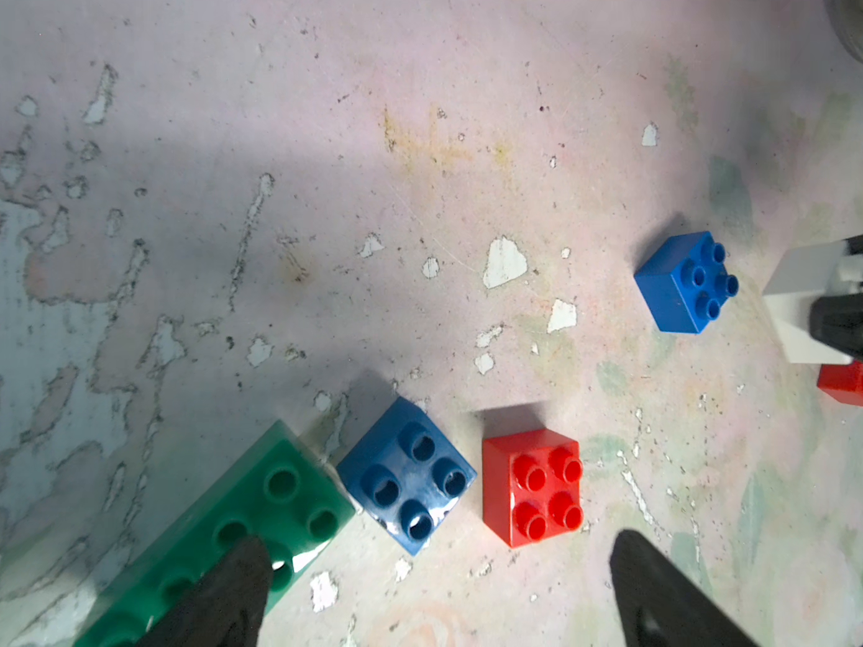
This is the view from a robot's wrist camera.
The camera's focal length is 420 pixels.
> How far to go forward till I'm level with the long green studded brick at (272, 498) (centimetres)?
1.2 cm
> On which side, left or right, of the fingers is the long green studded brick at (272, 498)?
left
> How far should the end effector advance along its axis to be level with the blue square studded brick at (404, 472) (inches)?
1.1 in
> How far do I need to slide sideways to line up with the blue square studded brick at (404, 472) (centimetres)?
1.1 cm to the left
